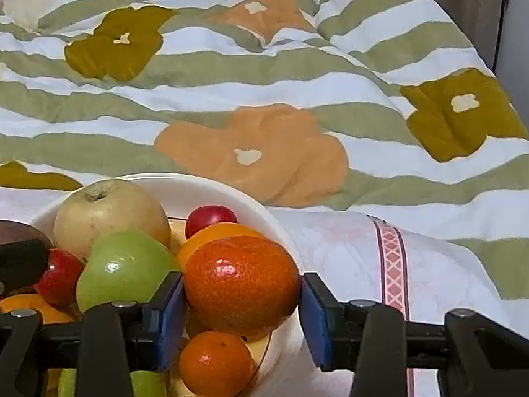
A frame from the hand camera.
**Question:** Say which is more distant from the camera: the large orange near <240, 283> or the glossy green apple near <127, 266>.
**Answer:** glossy green apple

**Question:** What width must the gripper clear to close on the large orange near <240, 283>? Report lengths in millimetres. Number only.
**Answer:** 34

